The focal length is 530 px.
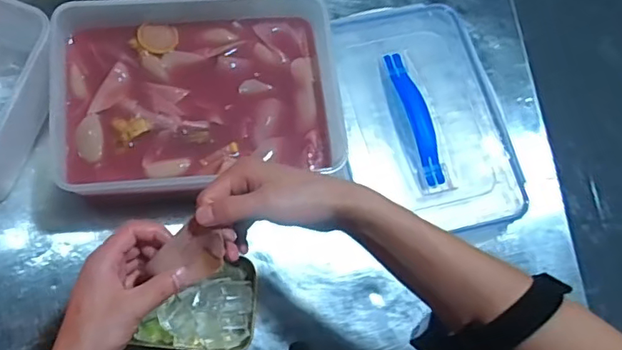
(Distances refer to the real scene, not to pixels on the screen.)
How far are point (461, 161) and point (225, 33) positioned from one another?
0.339 meters

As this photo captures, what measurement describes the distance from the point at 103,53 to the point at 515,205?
54.2 centimetres

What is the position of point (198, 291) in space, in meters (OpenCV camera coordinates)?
(-0.129, 0.131, 0.577)

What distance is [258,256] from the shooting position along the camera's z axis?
64.1cm

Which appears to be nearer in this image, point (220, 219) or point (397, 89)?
point (220, 219)

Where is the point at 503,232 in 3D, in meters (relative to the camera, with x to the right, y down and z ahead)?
(0.231, 0.072, 0.719)

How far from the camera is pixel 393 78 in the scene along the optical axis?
2.383 feet

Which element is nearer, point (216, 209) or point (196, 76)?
point (216, 209)

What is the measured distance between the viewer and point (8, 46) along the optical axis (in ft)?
2.028

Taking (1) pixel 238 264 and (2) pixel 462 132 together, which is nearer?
(1) pixel 238 264

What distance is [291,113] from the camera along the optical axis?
610mm

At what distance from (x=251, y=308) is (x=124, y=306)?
22.6 centimetres

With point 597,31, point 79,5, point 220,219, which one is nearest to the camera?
point 220,219

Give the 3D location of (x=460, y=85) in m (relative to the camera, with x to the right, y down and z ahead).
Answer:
(0.189, -0.118, 0.747)

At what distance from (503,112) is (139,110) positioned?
1.585ft

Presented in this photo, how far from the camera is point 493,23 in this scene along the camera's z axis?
2.686ft

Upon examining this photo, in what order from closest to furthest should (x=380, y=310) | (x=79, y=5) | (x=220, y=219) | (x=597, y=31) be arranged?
(x=220, y=219) < (x=79, y=5) < (x=380, y=310) < (x=597, y=31)

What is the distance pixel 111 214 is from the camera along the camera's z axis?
627 mm

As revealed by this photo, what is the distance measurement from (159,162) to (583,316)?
400 millimetres

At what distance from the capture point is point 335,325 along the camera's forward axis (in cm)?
64.1

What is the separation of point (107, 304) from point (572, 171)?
65.42 inches

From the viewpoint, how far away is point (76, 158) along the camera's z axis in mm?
540

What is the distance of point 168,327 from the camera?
566 mm
